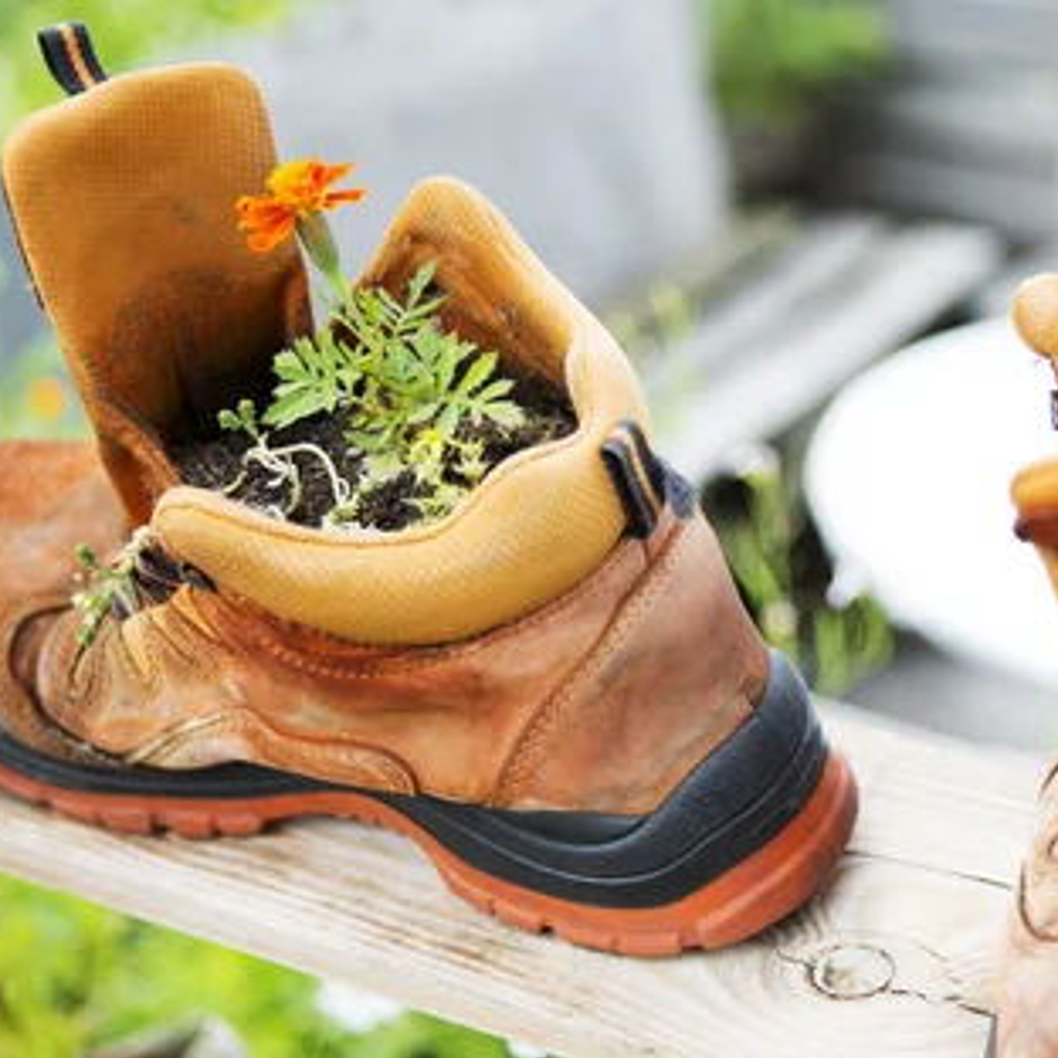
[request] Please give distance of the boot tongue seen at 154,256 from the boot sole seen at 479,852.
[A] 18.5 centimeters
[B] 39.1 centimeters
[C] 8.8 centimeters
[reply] A
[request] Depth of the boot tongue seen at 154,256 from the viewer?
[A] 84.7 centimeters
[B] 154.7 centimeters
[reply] A
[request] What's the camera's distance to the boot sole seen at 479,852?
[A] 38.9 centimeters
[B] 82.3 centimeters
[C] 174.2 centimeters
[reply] B
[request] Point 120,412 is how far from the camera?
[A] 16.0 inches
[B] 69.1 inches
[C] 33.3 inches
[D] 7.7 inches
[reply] C
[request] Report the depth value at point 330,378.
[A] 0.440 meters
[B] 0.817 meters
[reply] B
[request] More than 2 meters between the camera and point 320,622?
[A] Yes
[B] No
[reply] B
